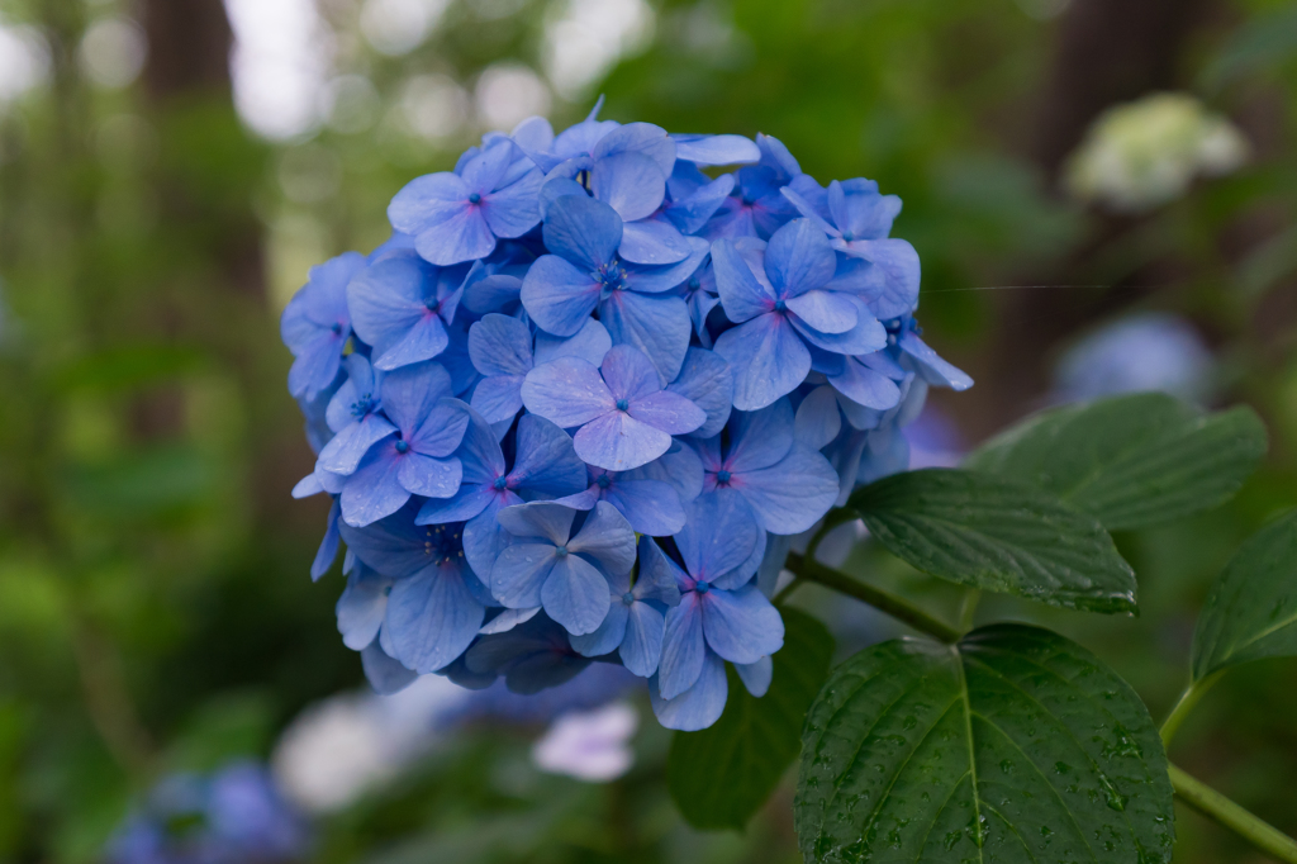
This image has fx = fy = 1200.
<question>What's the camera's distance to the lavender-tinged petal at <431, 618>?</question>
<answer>25.4 cm.</answer>
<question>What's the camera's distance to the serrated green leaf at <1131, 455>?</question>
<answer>31.9 cm.</answer>
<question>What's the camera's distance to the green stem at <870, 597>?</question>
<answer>28.5 cm.</answer>
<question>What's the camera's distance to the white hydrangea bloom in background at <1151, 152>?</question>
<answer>65.3 cm.</answer>
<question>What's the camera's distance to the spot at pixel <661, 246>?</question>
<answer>25.5 cm.</answer>
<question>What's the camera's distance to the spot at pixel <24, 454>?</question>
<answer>73.5 cm.</answer>
